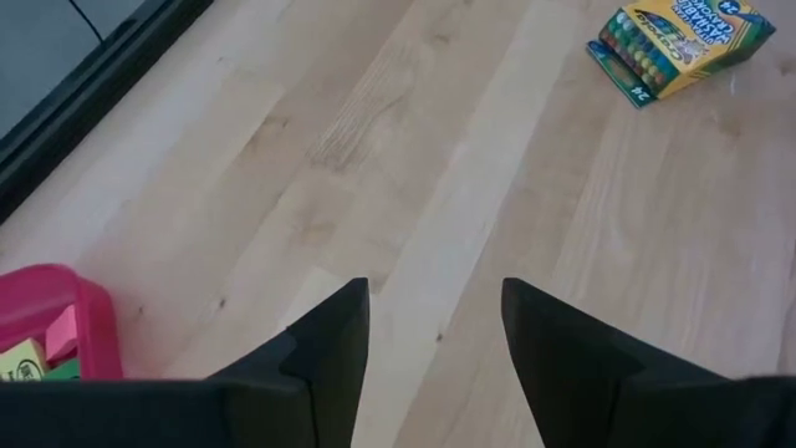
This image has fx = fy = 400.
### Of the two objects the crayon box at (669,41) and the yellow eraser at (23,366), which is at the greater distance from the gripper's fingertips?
The crayon box.

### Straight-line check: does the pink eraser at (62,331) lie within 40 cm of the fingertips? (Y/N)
Y.

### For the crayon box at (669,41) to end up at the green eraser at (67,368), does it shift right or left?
Left.

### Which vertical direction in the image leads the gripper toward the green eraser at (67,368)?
Down.

